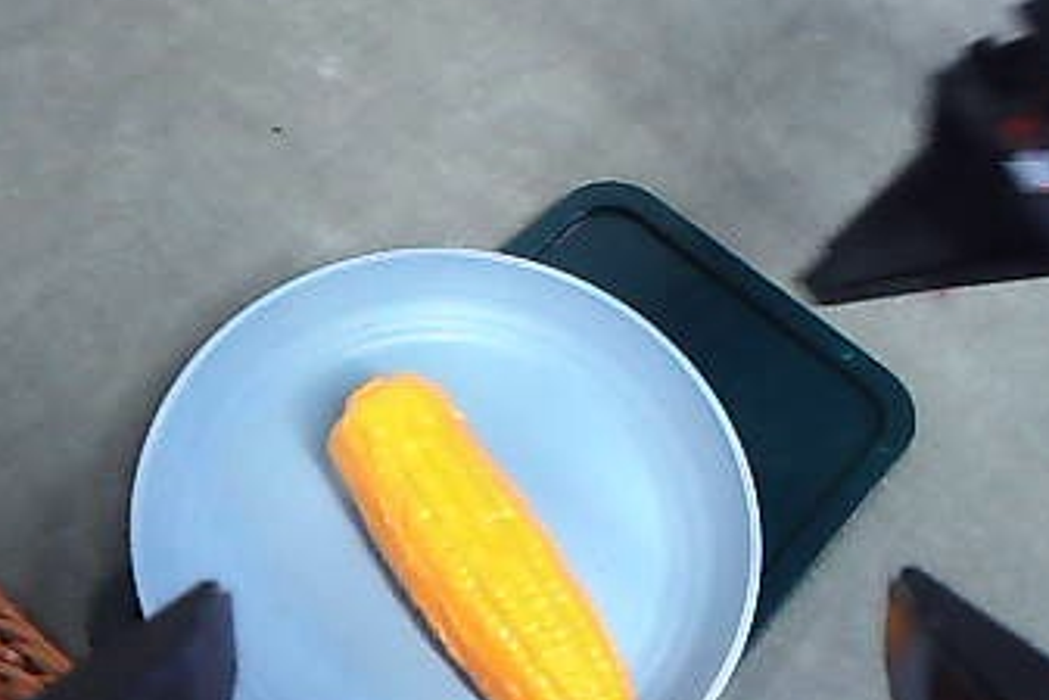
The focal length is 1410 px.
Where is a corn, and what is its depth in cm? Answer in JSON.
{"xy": [462, 539], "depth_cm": 43.7}
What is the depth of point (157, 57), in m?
0.595
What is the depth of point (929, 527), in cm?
51.4
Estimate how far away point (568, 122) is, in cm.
60.5
